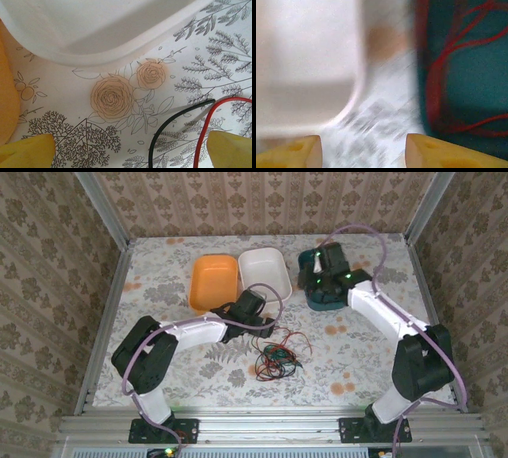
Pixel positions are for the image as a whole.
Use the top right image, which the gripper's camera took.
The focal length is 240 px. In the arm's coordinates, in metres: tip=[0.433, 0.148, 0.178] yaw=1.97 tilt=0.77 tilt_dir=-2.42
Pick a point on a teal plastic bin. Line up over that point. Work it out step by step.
Teal plastic bin: at (503, 81)
Spot straight below the gripper: (408, 133)
Gap right in the picture ≈ 0.093 m
Gap up in the picture ≈ 0.046 m
Picture right, in the arm's axes = (cos(yaw), sin(yaw)) = (cos(1.97), sin(1.97)) = (-0.389, 0.921)
Picture up, in the arm's axes = (-sin(yaw), cos(yaw)) = (-0.921, -0.389)
Move = gap right * picture right + gap up * picture up = 0.093 * (-0.389, 0.921) + 0.046 * (-0.921, -0.389) = (-0.079, 0.068) m
Goal = tip + move = (0.433, 0.148) + (-0.079, 0.068) = (0.354, 0.216) m
Length of the move = sqrt((-0.079)^2 + 0.068^2) = 0.104 m
Lined up already (within 0.02 m)? 0.104 >= 0.02, so no
